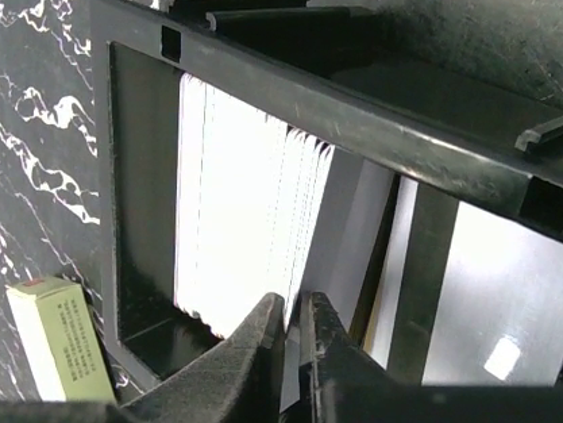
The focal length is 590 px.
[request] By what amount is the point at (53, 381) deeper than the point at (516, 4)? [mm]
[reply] 244 millimetres
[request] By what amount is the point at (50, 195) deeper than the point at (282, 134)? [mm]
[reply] 253 millimetres
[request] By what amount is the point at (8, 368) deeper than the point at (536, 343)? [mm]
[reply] 458 millimetres
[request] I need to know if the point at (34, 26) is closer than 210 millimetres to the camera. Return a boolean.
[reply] false
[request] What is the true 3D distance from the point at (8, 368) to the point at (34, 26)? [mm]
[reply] 382 millimetres
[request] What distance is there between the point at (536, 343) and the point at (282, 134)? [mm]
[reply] 79 millimetres
